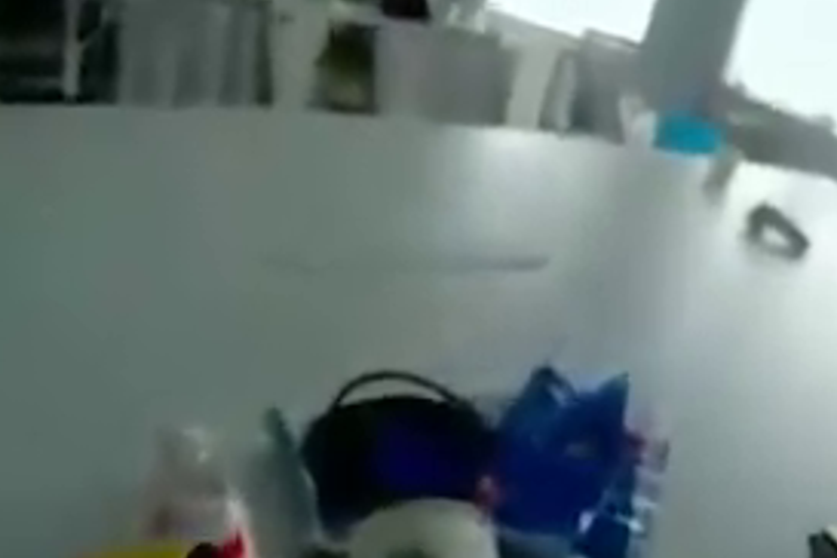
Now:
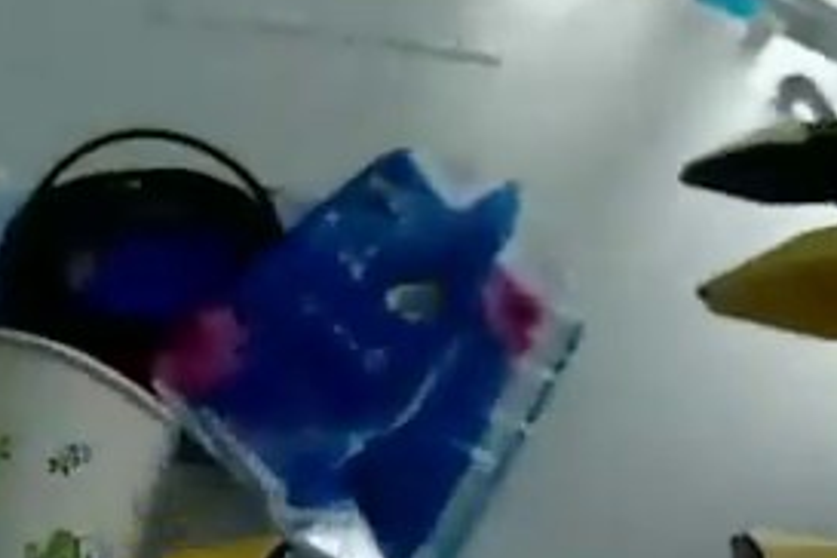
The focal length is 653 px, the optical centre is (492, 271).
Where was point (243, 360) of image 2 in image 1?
[509, 498]
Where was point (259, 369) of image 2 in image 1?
[520, 501]
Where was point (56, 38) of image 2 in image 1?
[226, 297]
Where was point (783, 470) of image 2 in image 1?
[806, 507]
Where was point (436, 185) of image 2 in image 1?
[570, 379]
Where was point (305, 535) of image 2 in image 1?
out of view
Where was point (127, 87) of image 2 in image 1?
[307, 334]
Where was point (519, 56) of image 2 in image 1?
[561, 250]
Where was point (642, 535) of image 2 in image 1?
[729, 555]
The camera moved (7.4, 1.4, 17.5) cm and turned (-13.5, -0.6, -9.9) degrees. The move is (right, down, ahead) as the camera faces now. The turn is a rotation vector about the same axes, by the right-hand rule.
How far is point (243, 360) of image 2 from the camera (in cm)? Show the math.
Same point in image 1: (509, 498)
Lens distortion: too large to triangulate
Estimated depth: about 18.4 cm
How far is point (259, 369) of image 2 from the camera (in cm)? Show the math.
Same point in image 1: (520, 501)
Lens distortion: too large to triangulate
Estimated depth: about 18.4 cm
